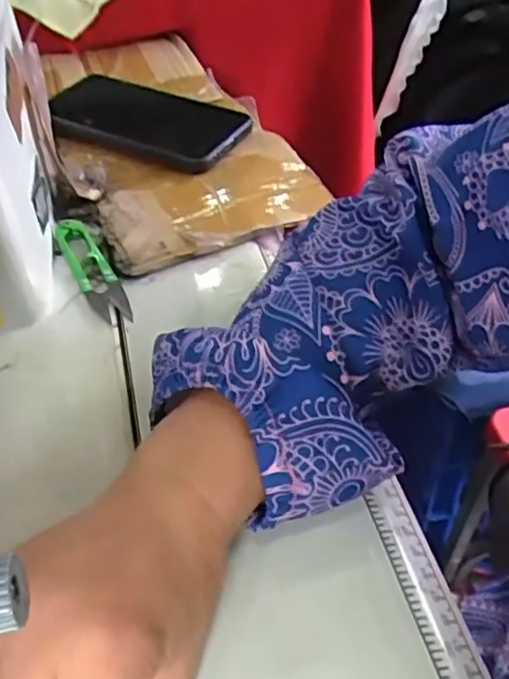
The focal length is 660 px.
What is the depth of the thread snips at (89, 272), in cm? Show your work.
Endpoints: (69, 219), (130, 321)
True span ~ 7.5 cm
Span in pixels = sqrt((130 - 69)**2 + (321 - 219)**2) = 119 px
Depth = focal length * true span / span in pixels = 660 * 7.5 / 119 = 41.6 cm
